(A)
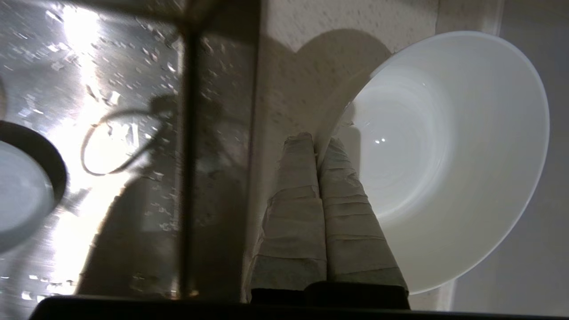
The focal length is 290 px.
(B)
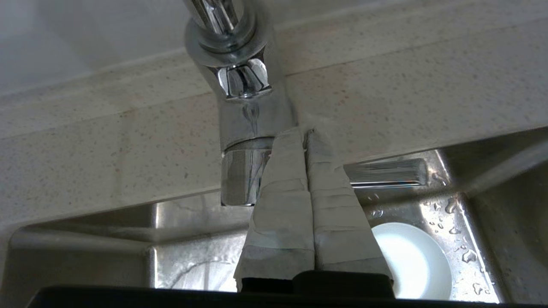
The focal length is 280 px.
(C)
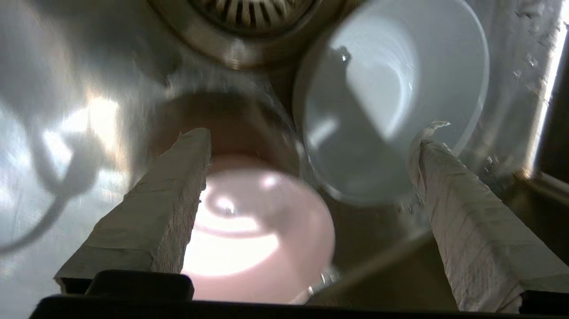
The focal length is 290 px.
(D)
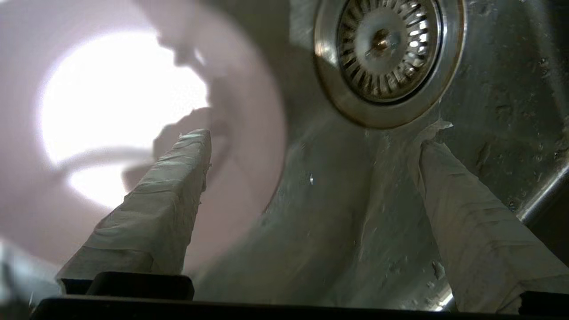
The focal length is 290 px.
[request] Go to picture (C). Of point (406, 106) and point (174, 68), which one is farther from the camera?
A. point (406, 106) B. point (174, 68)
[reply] A
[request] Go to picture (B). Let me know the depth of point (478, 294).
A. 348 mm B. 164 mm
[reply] A
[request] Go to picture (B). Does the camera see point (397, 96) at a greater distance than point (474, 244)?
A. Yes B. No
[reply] B
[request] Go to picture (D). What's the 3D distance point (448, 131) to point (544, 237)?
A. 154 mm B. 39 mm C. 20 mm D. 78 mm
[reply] A
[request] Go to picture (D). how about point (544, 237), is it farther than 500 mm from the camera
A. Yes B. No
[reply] B
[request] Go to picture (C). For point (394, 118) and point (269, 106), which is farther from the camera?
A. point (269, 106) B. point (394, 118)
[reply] B
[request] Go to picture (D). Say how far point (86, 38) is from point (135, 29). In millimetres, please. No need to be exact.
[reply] 24 mm
